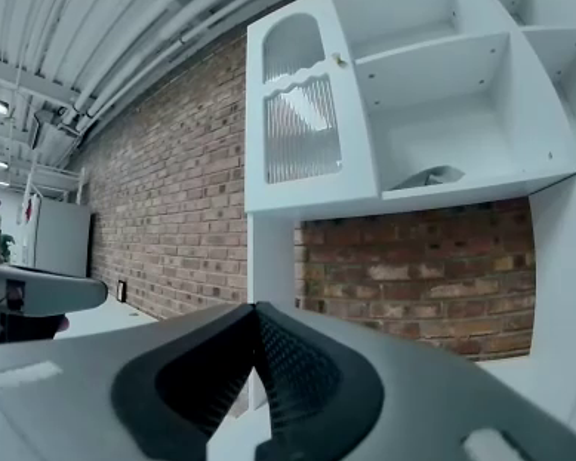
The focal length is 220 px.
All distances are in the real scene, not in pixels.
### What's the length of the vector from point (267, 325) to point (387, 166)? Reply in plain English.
Going straight from point (267, 325) to point (387, 166) covers 64.0cm.

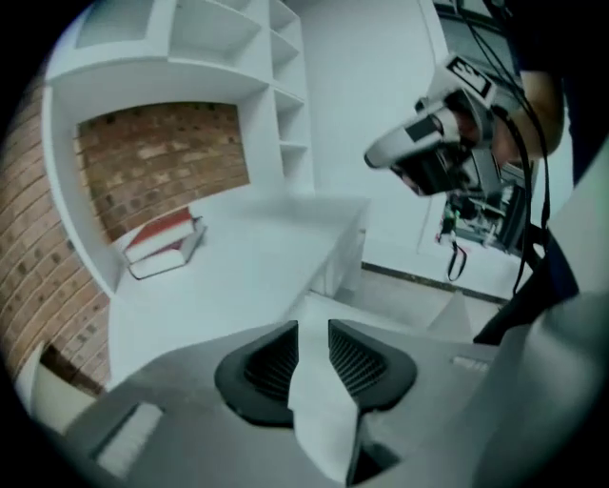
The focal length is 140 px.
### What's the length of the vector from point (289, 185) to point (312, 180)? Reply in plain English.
Going straight from point (289, 185) to point (312, 180) covers 15.8cm.

